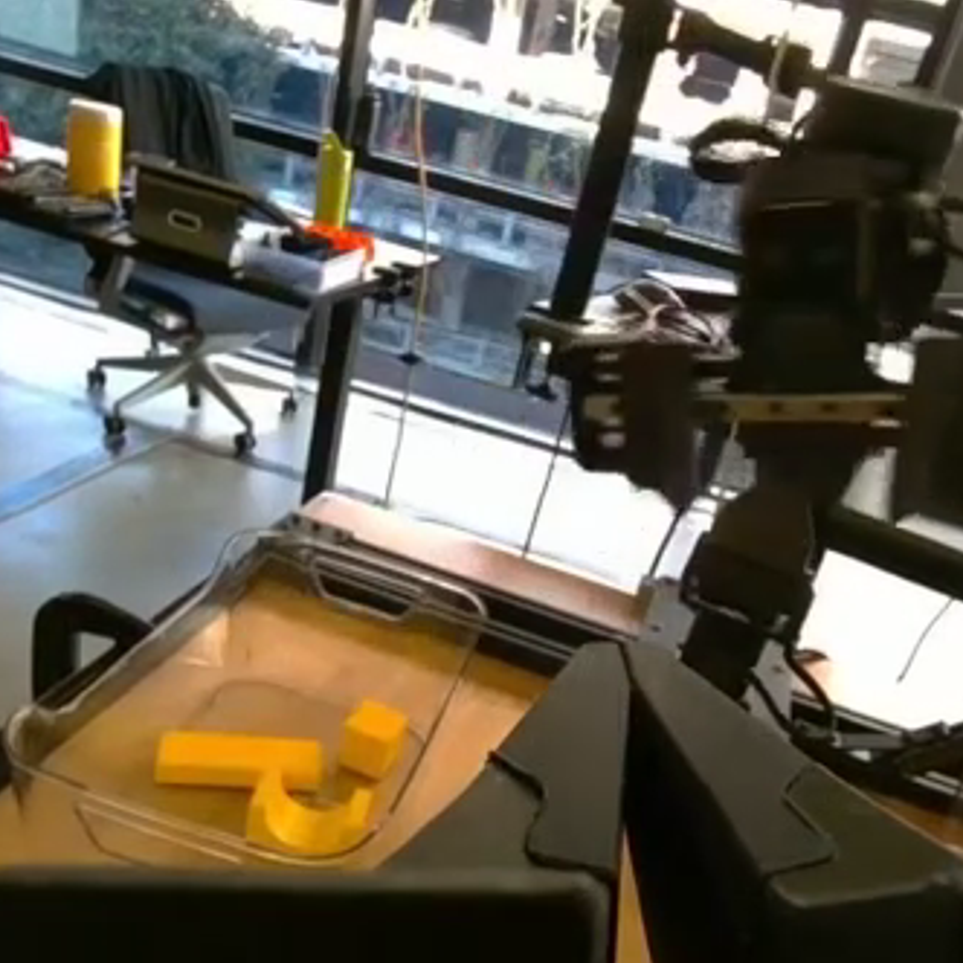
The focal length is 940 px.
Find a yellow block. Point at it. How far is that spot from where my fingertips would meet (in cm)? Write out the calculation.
Where the fingertips would meet: at (620, 689), depth ≈ 11.0 cm
Yellow block: at (224, 761), depth ≈ 55.4 cm
Forward = object depth - fingertip depth = 55.4 - 11.0 = 44.4 cm
Right of the fingertips ≈ -19.3 cm
Down from the fingertips ≈ 12.1 cm
Total distance = sqrt(forward^2 + right^2 + down^2) = sqrt(44.4^2 + (-19.3)^2 + 12.1^2) = 49.9 cm
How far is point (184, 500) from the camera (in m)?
2.724
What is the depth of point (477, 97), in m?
3.315
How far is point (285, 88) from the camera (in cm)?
341.4
